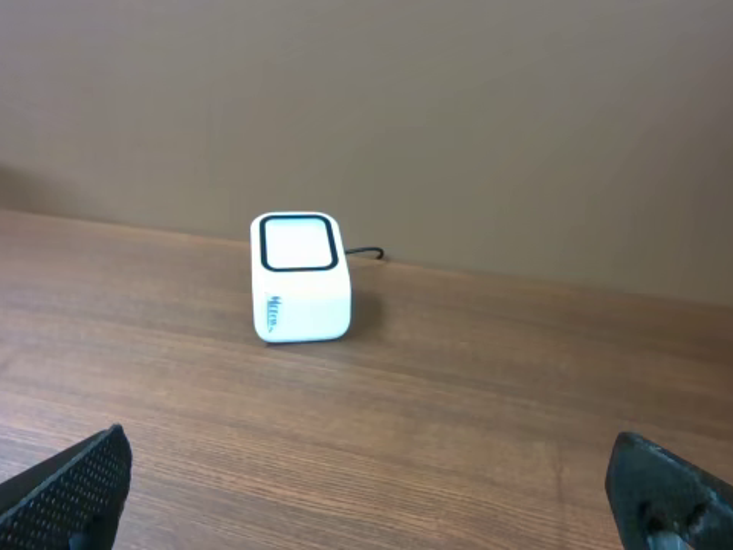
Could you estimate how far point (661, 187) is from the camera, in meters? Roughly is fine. 0.54
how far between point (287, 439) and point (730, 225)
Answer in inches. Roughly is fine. 21
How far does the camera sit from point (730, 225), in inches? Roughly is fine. 21
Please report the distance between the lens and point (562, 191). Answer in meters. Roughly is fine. 0.56
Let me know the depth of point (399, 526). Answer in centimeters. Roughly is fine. 29
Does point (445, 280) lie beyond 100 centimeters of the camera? No.
